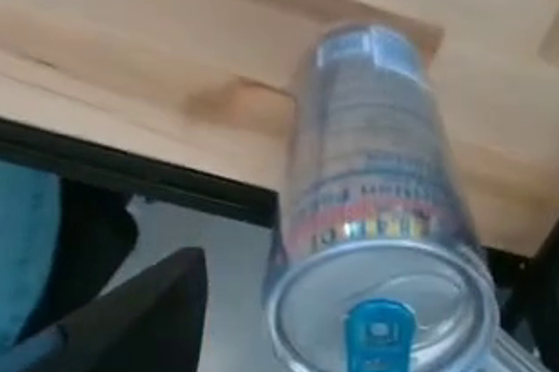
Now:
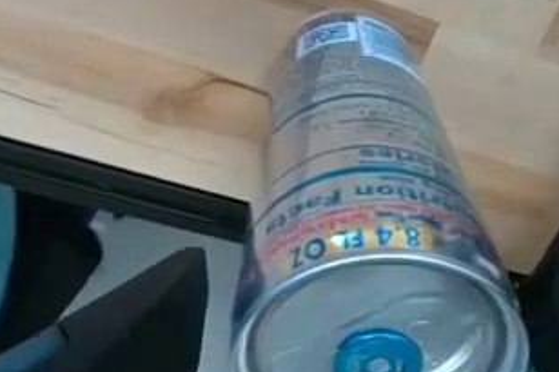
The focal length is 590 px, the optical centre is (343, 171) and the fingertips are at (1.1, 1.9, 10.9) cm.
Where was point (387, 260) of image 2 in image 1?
[385, 246]
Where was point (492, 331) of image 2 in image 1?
[473, 304]
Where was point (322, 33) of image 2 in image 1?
[339, 45]
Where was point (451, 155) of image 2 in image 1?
[446, 156]
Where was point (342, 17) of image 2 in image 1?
[358, 29]
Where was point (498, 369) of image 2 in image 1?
[477, 333]
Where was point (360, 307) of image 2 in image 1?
[365, 282]
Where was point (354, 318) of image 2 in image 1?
[361, 290]
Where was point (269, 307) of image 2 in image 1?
[293, 281]
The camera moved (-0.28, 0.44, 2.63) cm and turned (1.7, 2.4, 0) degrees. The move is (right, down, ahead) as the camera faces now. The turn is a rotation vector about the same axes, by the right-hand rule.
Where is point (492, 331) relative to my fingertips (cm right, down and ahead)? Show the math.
In image 1: (473, 304)
Lens distortion: small
Without the rotation = (473, 304) rotated by (-1.7, -2.4, 0) degrees = (448, 321)
Parallax in x = 448 - 492 = -44 px
Pixels from centre = 448 - 343 = 105 px
Depth = (focal length * move right - pixels from centre * move ahead) / parallax = (590 * (-0.28) - 105 * 2.63) / (-44) = (-165.2 - 276.15) / (-44) = -441.35 / (-44) = 10.0 cm
Right of the camera = (x - centre x) * depth / focal length = (492 - 343) * 10.0 / 590 = 2.5 cm
Down from the camera = (y - centre y) * depth / focal length = (331 - 171) * 10.0 / 590 = 2.7 cm
Offset = (right, down, depth) - fingertips = (2.5, 2.7, 10.0) - (1.1, 1.9, 10.9) = (1.4, 0.8, -0.9) cm
Between the fingers? yes
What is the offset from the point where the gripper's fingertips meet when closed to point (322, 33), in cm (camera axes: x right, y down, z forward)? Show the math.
In image 1: (339, 45)
Lens distortion: small
Without the rotation = (339, 45) rotated by (-1.7, -2.4, 0) degrees = (314, 63)
Parallax in y = 63 - 33 = 30 px
Pixels from centre = 63 - 171 = -108 px
Depth = (focal length * move down - pixels from centre * move ahead) / parallax = (590 * 0.44 - (-108) * 2.63) / 30 = (259.6 - (-284.04)) / 30 = 543.64 / 30 = 18.1 cm
Right of the camera = (x - centre x) * depth / focal length = (322 - 343) * 18.1 / 590 = -0.6 cm
Down from the camera = (y - centre y) * depth / focal length = (33 - 171) * 18.1 / 590 = -4.2 cm
Offset = (right, down, depth) - fingertips = (-0.6, -4.2, 18.1) - (1.1, 1.9, 10.9) = (-1.7, -6.1, 7.2) cm
Between the fingers? no
